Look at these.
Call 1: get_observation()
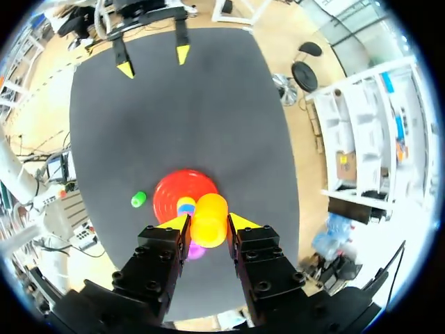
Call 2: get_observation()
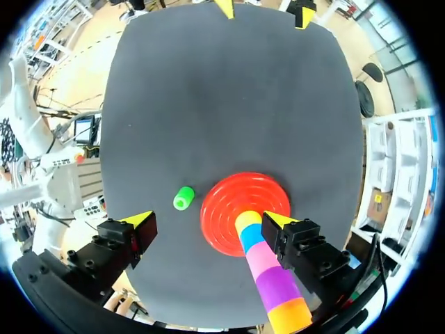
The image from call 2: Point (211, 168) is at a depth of 26 cm.
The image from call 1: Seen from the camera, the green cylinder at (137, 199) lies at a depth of 29 cm.
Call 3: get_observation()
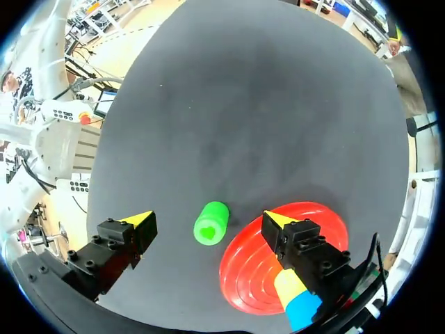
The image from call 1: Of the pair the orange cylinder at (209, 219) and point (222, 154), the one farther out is point (222, 154).
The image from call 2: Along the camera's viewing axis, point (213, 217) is 24 cm out.
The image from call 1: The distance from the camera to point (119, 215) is 33 cm.
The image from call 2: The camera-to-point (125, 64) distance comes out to 25 cm.
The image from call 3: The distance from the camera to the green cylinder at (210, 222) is 10 cm.
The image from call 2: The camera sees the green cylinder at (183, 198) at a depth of 21 cm.
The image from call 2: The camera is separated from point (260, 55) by 23 cm.
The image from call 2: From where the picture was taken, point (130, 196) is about 27 cm away.
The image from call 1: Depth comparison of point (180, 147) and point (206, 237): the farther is point (180, 147).
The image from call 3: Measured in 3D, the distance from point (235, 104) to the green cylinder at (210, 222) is 13 cm.
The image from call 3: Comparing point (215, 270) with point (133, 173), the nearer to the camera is point (215, 270).
